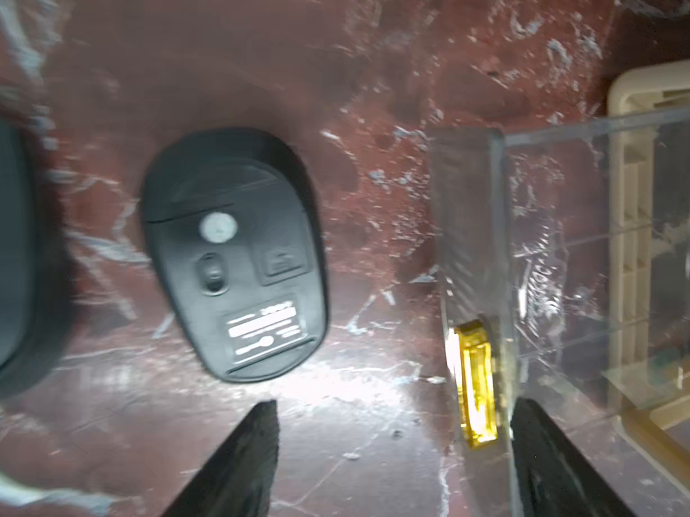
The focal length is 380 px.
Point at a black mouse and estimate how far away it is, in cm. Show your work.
Location: (228, 205)
Endpoints: (215, 130), (256, 381)
Apparent size = sqrt((256 - 215)^2 + (381 - 130)^2) = 254 px
True size: about 9.3 cm
Depth = focal length * true size / apparent size = 380 * 9.3 / 254 = 13.9 cm
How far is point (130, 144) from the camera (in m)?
0.147
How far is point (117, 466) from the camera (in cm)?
16.4
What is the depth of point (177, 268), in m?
0.132
